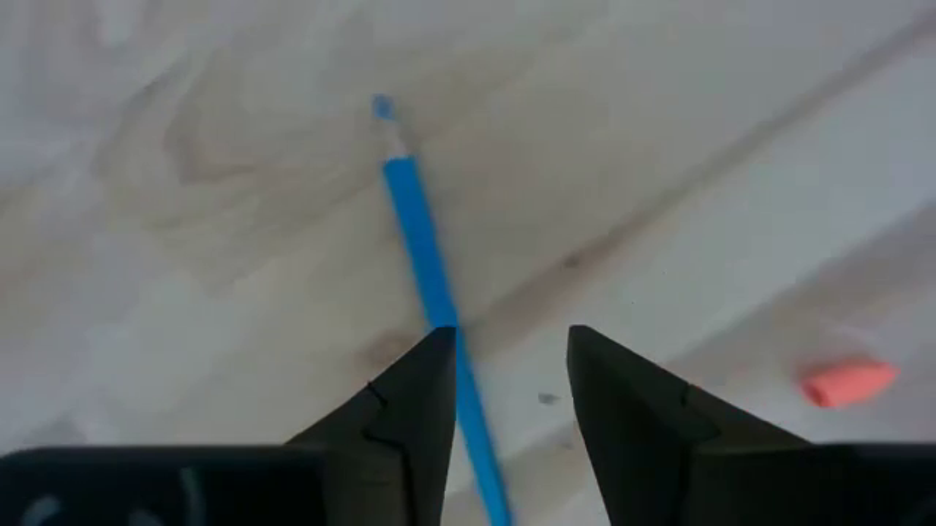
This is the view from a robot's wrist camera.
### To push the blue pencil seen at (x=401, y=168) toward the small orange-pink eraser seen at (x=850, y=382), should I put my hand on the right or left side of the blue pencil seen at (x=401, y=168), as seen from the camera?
left

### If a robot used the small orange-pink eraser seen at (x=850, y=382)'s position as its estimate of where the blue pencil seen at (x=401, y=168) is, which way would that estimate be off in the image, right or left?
right

